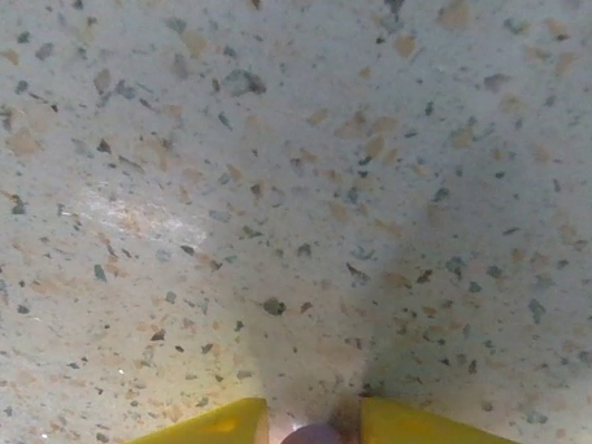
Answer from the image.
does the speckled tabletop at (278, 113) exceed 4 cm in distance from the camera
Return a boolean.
true
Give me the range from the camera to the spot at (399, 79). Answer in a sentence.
The distance between the lens and the spot at (399, 79) is 6.8 cm.
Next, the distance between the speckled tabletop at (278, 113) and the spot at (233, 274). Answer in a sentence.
The speckled tabletop at (278, 113) and the spot at (233, 274) are 2.8 cm apart.
